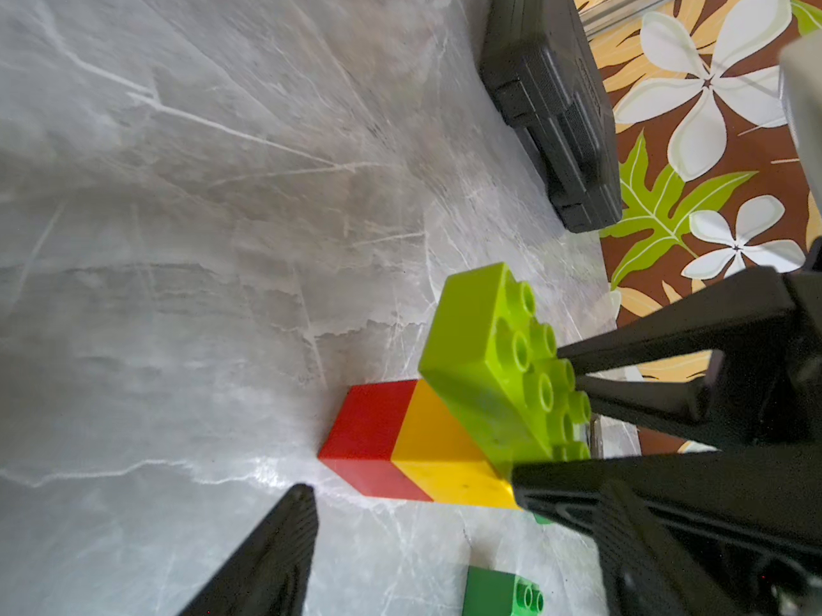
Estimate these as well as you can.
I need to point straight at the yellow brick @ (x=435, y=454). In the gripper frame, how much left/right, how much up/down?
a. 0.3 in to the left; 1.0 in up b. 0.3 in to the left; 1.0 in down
b. 0.3 in to the left; 1.0 in down
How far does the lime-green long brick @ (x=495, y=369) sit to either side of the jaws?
0.4 in to the right
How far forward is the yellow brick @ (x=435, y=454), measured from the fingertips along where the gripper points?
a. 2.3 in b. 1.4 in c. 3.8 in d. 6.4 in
b. 1.4 in
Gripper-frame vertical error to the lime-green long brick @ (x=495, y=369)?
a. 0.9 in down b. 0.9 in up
b. 0.9 in up
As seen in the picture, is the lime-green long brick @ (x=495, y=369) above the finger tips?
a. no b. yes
b. yes
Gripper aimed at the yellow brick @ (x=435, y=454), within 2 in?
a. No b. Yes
b. Yes
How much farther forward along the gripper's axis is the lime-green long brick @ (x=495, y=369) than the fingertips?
0.6 in
